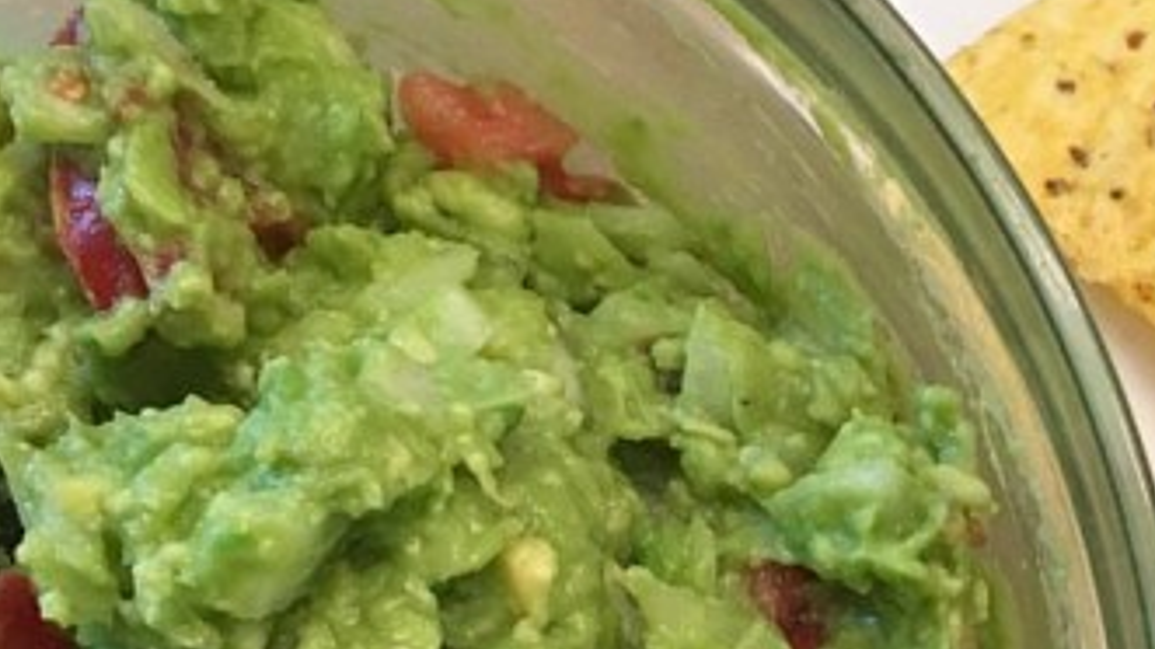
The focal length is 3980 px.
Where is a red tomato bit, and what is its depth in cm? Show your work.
Location: (497, 130)
Endpoints: (396, 85), (619, 186)
Size in pixels = √((619 − 396)² + (186 − 85)²) = 245 px
True size ≈ 1.7 cm
Depth = focal length × true size ÷ size in pixels = 3980 × 1.7 ÷ 245 = 27.6 cm
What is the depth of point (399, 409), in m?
0.241
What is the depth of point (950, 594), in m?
0.259
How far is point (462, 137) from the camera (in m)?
0.276
